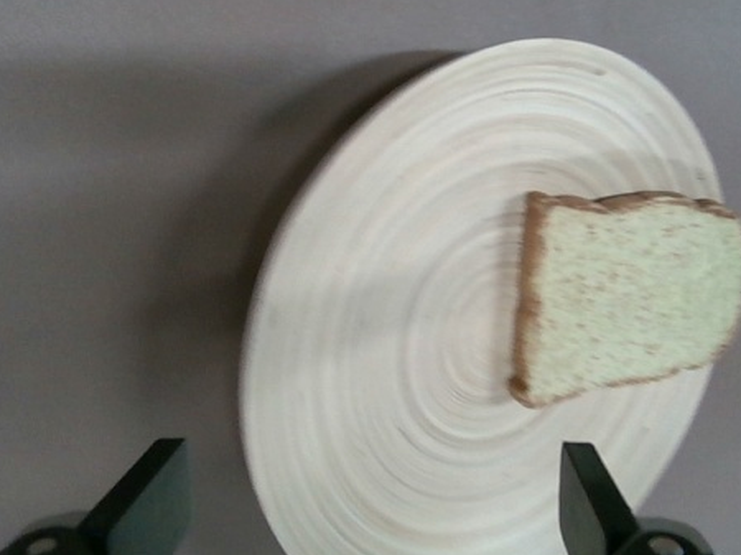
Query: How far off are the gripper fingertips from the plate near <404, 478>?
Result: 174mm
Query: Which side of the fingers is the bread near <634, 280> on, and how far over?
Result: 131mm right
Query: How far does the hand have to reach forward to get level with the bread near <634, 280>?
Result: 189mm
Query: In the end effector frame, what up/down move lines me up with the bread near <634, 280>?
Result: 23mm up
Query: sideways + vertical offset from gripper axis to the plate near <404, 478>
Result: 4mm right, 75mm down
